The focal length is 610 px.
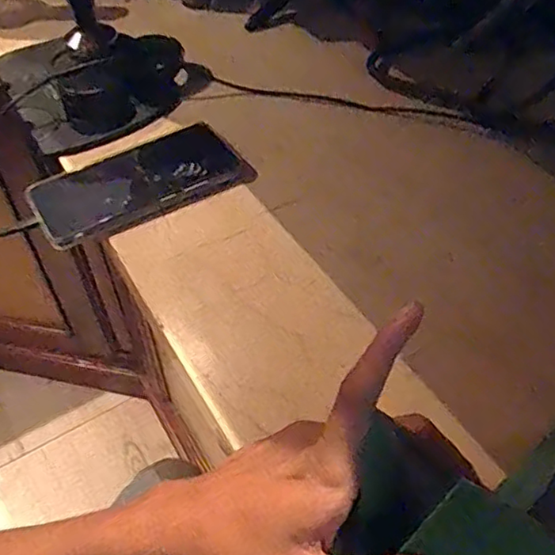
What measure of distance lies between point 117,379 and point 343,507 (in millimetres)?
1151

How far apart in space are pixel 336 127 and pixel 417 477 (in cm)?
36.4

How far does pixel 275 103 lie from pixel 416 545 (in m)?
0.44

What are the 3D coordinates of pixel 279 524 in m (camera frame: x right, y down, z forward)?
(0.001, 0.112, 0.276)

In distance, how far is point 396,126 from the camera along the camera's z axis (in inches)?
22.31

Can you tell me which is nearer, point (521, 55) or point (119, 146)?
point (119, 146)

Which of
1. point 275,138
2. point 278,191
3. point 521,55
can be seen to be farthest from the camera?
point 521,55

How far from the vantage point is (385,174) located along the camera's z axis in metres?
0.53

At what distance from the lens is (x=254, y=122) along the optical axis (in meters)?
0.58

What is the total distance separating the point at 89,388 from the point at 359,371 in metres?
1.18

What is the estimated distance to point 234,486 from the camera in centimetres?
30.0

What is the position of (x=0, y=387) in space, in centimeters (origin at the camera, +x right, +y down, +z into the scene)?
(-61.2, 24.3, 132.7)

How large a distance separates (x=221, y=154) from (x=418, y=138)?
17.6 centimetres

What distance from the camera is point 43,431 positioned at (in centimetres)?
123.0

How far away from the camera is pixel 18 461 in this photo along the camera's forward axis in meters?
1.21

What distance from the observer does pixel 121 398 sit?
127.4 centimetres

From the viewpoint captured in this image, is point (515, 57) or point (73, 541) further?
point (515, 57)

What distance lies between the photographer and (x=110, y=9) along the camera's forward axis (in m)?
0.74

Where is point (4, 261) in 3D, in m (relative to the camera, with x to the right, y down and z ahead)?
(-0.528, -0.031, 1.164)

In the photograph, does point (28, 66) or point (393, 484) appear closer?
point (393, 484)

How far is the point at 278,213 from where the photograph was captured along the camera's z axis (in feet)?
1.63

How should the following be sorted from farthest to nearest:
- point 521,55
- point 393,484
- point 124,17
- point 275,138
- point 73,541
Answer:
point 124,17, point 521,55, point 275,138, point 73,541, point 393,484

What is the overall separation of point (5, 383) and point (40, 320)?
0.21m
